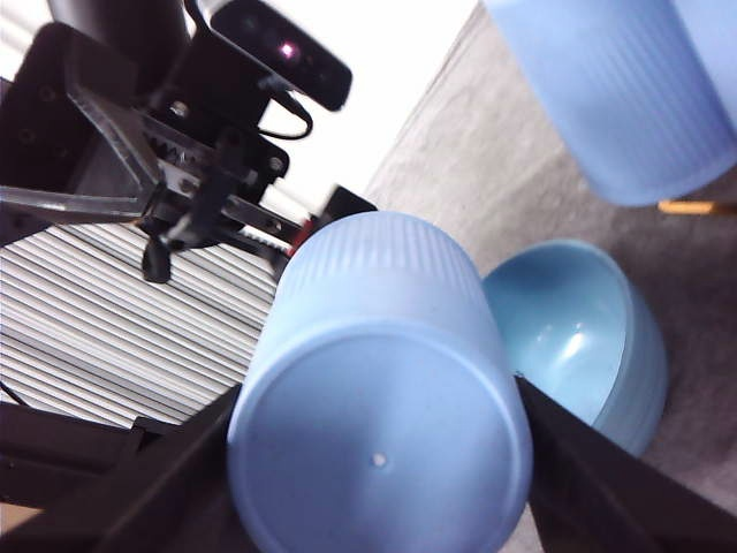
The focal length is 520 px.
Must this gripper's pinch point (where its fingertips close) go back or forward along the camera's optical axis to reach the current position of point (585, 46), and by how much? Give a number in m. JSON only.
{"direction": "forward", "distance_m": 0.061}

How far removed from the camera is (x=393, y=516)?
96 millimetres

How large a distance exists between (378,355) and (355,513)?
0.101ft

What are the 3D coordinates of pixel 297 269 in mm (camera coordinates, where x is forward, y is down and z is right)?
(125, -1, -19)

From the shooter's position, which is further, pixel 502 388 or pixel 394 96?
pixel 394 96

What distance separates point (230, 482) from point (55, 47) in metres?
0.191

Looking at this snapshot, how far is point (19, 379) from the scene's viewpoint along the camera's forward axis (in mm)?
891

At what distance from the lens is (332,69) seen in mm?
227

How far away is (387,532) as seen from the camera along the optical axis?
0.096m

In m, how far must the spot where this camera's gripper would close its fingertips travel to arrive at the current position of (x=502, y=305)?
0.160

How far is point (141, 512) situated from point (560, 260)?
20.8cm

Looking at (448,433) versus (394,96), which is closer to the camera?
(448,433)

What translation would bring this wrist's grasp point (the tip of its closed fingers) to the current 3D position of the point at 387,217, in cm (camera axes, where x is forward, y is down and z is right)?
(1.5, -4.5, 0.2)

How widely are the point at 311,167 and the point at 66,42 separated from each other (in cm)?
61.6

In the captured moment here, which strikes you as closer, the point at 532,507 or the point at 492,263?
the point at 532,507

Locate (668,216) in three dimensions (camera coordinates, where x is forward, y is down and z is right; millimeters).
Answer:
(265, -30, 148)

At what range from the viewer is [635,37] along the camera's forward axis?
6.96 inches

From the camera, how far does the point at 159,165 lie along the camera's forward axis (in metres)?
0.209

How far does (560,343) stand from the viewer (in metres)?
0.261

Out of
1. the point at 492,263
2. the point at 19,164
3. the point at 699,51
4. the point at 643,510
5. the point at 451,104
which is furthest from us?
the point at 451,104

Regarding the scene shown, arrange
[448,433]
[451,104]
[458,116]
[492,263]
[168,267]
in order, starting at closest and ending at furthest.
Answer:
1. [448,433]
2. [168,267]
3. [492,263]
4. [458,116]
5. [451,104]

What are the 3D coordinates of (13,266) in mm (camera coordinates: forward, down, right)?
(863, -14, -603)

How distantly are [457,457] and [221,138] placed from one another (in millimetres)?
192

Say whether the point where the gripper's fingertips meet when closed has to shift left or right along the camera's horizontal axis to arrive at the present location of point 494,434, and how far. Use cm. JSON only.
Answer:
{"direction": "right", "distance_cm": 2.0}

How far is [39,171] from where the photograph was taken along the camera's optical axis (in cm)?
20.9

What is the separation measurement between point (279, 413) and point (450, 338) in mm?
33

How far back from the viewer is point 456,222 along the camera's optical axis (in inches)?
18.50
